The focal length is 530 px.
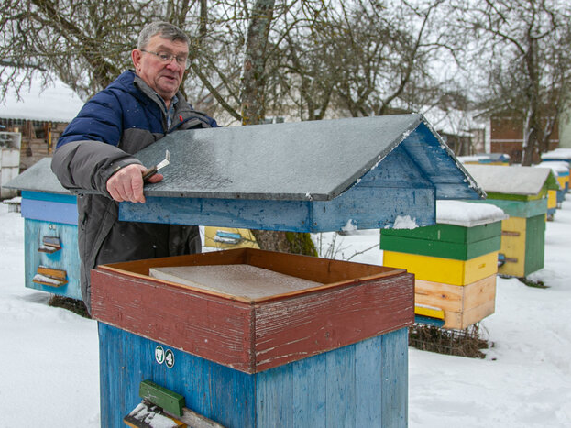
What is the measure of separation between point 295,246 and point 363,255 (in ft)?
9.11

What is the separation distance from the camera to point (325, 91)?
8671mm

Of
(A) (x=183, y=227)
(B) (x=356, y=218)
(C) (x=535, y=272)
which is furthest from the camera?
(C) (x=535, y=272)

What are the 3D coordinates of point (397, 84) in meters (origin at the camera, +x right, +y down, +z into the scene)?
(2.12, -2.45, 9.93)

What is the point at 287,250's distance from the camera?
510 cm

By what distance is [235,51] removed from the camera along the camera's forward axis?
6459mm

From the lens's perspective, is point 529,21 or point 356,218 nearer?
point 356,218

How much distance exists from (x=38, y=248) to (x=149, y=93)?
3792 millimetres

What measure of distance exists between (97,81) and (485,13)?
5426mm

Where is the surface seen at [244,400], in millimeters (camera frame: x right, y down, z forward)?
(-111, 500, 1416)

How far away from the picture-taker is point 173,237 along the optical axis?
7.58 ft

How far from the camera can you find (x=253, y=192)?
136cm

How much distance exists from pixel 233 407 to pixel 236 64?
231 inches

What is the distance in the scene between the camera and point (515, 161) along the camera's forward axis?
3257 cm

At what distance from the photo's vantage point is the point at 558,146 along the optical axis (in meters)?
35.3

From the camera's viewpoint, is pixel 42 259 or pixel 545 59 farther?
pixel 545 59

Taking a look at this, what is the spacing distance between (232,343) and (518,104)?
56.7 feet

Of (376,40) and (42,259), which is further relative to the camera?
(376,40)

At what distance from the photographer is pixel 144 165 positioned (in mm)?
1780

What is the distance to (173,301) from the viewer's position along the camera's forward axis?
5.18 ft

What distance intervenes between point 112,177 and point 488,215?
11.6ft

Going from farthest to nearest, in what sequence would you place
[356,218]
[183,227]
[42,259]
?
[42,259] → [183,227] → [356,218]

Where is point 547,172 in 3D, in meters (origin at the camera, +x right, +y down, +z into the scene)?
(3.35, -0.53, 6.67)
